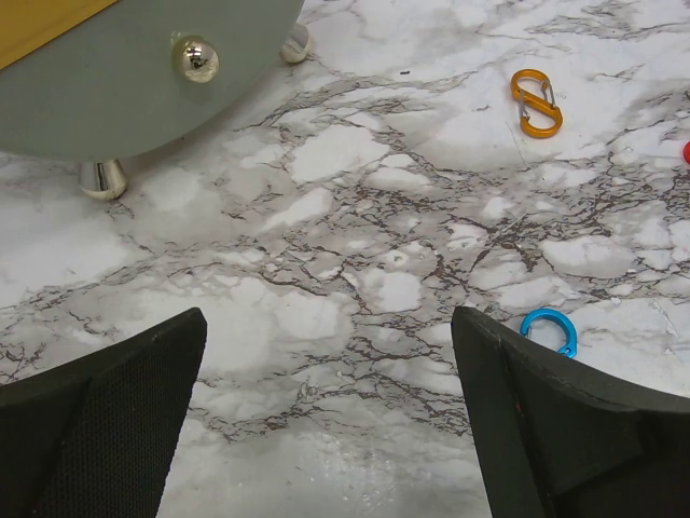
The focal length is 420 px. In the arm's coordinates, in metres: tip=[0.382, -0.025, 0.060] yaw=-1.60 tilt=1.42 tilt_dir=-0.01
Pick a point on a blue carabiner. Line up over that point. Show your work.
Blue carabiner: at (552, 315)
Going straight down, the gripper lands at: (348, 361)
Gap right in the image ≈ 0.090 m
Gap up in the image ≈ 0.013 m
Image right, in the arm's axes = (cos(yaw), sin(yaw)) = (cos(-1.60), sin(-1.60)) = (-0.029, -1.000)
Image up, in the arm's axes = (-sin(yaw), cos(yaw)) = (1.000, -0.029)
Move = gap right × image right + gap up × image up = 0.090 × (-0.029, -1.000) + 0.013 × (1.000, -0.029) = (0.010, -0.090) m
Target = tip + move = (0.382, -0.025) + (0.010, -0.090) = (0.392, -0.115) m
Length of the move = √(0.010² + (-0.090)²) = 0.091 m
Lined up already (within 0.02 m)? 0.091 ≥ 0.02, so no
